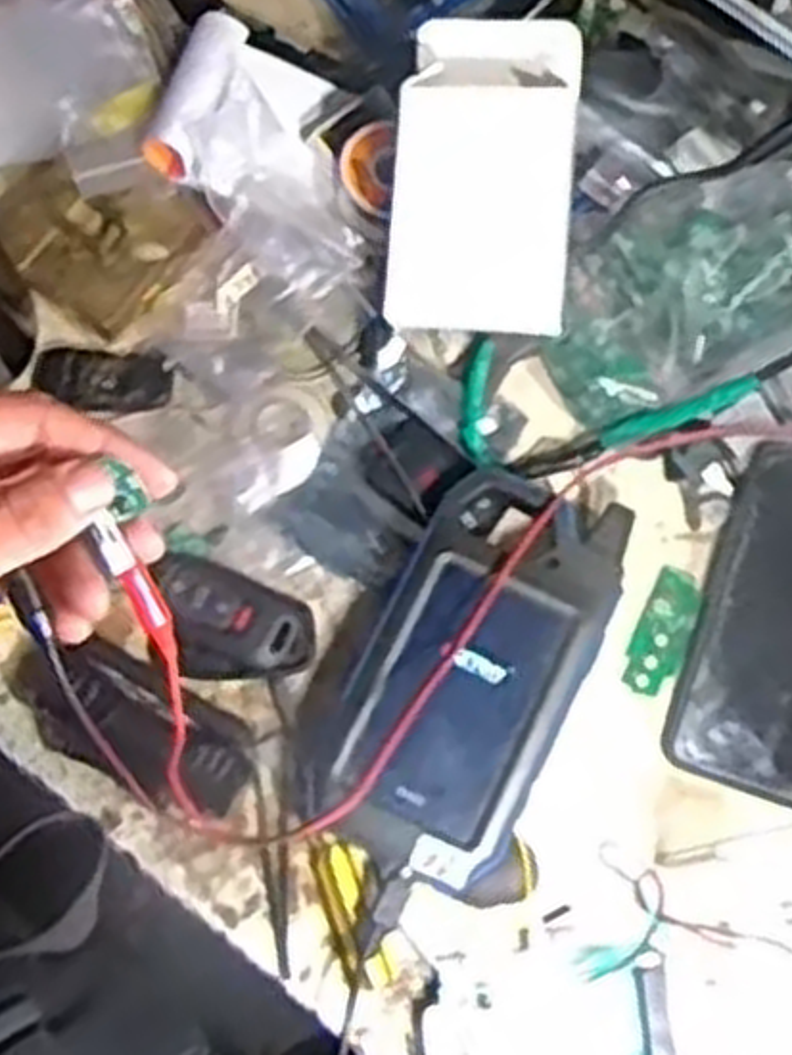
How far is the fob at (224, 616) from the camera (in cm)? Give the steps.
Endpoints: (172, 615), (313, 615)
Physical size ~ 6.7 cm
Size in the image = 313 - 172 = 141 px
Focal length ~ 1440 px
Depth = focal length * physical size / size in the image = 1440 * 6.7 / 141 = 68.4 cm
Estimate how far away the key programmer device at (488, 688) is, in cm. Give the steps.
Endpoints: (541, 484), (372, 847)
Physical size ~ 18.2 cm
Size in the image = sqrt((541 - 372)**2 + (847 - 484)**2) = 400 px
Depth = focal length * physical size / size in the image = 1440 * 18.2 / 400 = 65.5 cm
